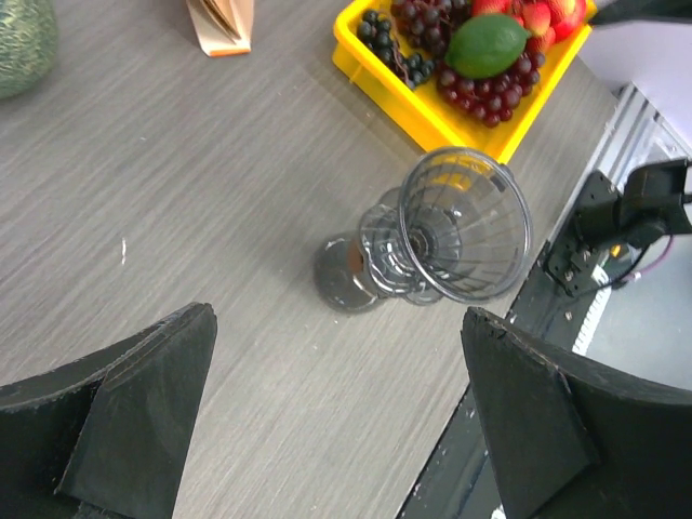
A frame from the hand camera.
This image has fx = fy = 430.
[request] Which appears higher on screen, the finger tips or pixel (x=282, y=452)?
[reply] the finger tips
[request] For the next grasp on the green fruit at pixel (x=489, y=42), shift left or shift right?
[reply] right
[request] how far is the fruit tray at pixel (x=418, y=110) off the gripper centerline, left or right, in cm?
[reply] right 8.5cm
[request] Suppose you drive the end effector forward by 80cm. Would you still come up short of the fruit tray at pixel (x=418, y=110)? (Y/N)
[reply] N
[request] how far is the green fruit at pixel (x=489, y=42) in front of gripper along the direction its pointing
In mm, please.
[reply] approx. 402mm
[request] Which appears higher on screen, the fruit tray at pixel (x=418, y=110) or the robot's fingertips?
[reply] the fruit tray at pixel (x=418, y=110)
